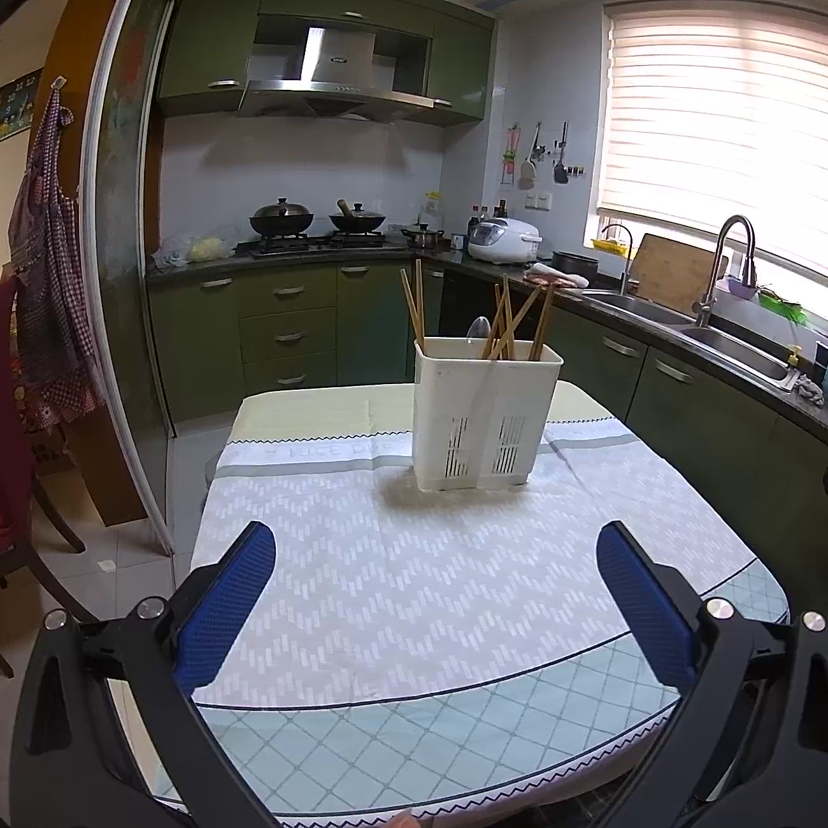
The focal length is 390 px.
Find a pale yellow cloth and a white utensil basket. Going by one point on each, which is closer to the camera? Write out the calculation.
Pale yellow cloth: at (355, 409), depth ~ 58.1 cm
White utensil basket: at (478, 412), depth ~ 38.7 cm
Depths: 38.7 < 58.1
Closer: white utensil basket
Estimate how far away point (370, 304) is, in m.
1.867
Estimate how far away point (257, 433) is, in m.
0.502
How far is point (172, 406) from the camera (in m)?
1.566
